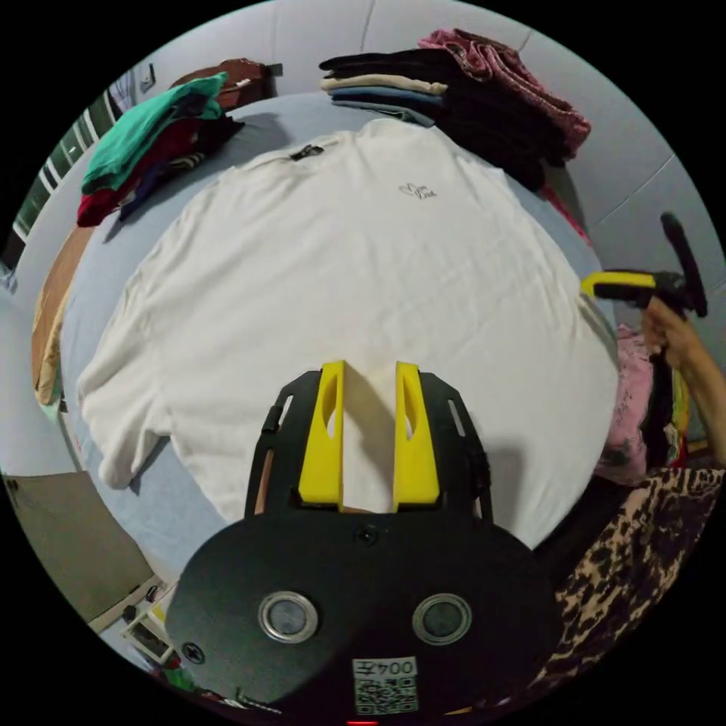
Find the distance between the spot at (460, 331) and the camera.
8.4 inches
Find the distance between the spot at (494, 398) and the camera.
8.1 inches
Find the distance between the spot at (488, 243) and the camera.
9.7 inches
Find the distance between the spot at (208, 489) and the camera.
6.2 inches
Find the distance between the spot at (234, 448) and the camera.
6.6 inches
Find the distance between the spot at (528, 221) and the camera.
11.0 inches
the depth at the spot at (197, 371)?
6.8 inches
